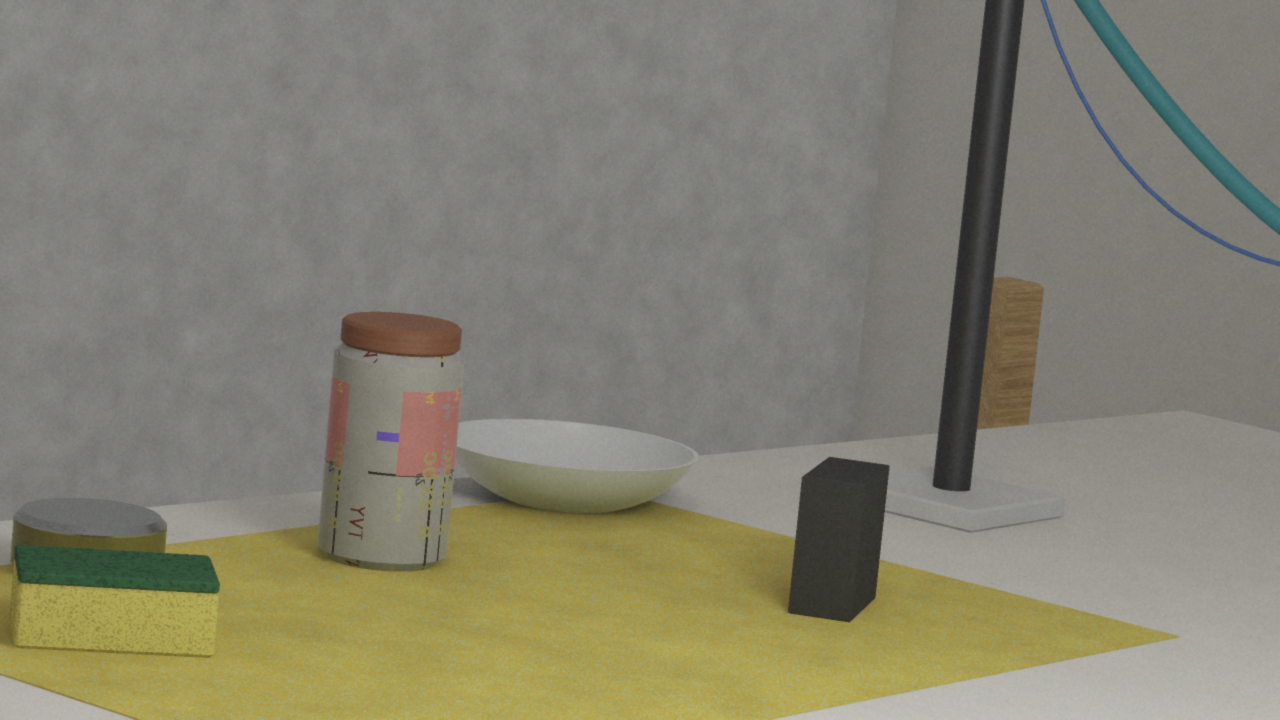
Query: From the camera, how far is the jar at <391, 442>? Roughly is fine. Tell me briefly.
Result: 2.4 metres from the camera.
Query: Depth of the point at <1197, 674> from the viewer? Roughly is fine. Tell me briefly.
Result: Around 2.4 metres.
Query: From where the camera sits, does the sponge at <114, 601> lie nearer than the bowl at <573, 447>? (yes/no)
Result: Yes.
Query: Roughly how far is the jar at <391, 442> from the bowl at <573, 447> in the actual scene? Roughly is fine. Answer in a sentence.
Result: My estimate is 0.4 metres.
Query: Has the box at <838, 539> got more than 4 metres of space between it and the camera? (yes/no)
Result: No.
